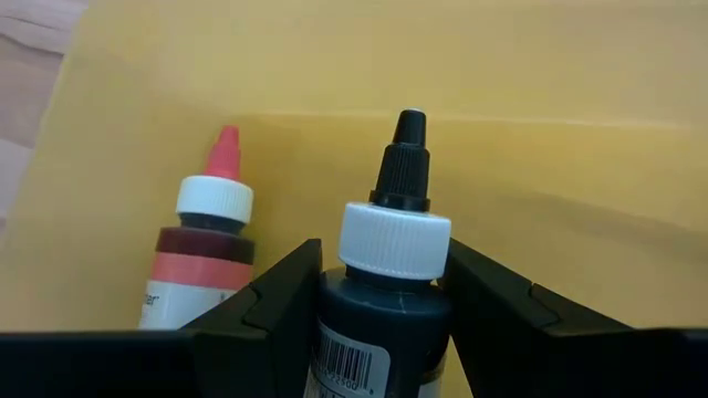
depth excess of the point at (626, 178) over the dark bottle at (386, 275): 5.9 cm.
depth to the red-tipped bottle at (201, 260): 12.2 cm.
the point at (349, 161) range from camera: 16.1 cm.
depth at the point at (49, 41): 20.3 cm.
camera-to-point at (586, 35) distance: 16.3 cm.
